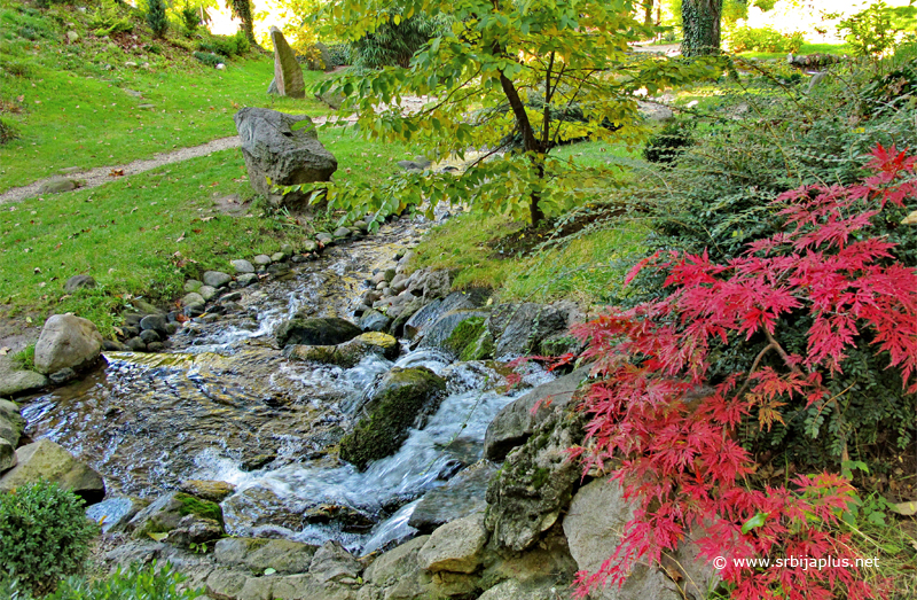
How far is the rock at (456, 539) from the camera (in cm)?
259.2
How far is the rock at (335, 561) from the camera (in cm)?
306.6
